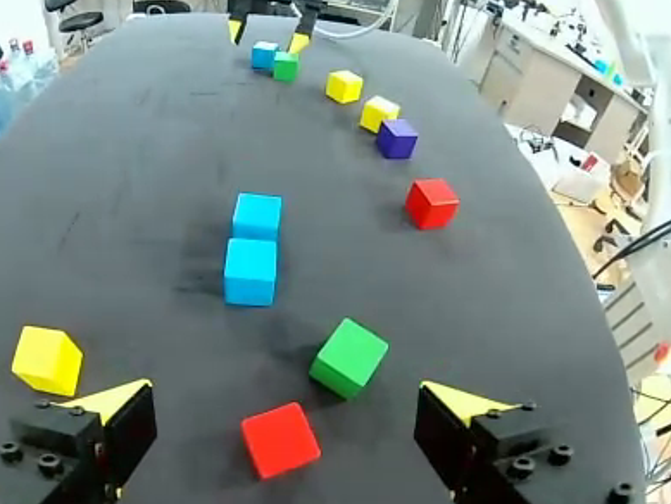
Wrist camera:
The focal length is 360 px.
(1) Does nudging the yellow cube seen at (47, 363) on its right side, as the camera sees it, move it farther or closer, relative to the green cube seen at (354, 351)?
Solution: farther
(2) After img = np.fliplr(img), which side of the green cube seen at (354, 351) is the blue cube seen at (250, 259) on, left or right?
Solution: right
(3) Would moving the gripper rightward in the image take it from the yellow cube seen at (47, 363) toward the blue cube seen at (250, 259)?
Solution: yes
